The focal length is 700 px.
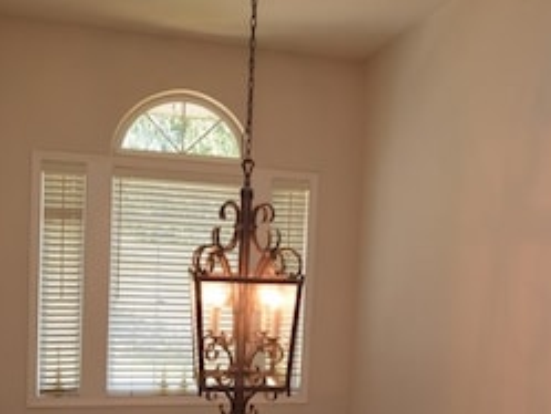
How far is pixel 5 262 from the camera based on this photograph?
14.6 feet

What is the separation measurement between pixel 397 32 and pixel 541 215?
1990 millimetres

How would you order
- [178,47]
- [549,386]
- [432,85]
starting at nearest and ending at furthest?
[549,386]
[432,85]
[178,47]

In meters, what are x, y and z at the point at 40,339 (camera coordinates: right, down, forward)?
(-1.51, 0.87, 4.51)

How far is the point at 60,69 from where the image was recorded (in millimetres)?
4567

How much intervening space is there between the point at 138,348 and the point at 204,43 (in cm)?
207

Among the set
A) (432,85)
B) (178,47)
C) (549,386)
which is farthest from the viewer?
(178,47)

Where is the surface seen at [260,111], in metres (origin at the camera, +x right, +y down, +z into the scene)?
(-0.09, -0.62, 4.84)

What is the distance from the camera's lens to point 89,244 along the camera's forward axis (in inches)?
180

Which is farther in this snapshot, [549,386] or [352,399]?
[352,399]

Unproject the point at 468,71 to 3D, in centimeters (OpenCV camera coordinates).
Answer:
(97, -66, 355)

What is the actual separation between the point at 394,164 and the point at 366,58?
94 cm

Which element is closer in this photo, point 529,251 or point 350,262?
point 529,251

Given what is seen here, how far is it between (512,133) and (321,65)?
214 cm

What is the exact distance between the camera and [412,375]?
3.86m

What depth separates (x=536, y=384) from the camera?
2686mm

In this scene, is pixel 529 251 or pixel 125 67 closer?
pixel 529 251

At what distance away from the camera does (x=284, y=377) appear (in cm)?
241

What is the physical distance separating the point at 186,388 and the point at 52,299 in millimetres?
1058

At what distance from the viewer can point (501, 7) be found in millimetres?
3278

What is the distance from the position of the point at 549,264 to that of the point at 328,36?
2375mm

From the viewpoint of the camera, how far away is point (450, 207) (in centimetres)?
359

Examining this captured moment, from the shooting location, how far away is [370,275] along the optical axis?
465 cm
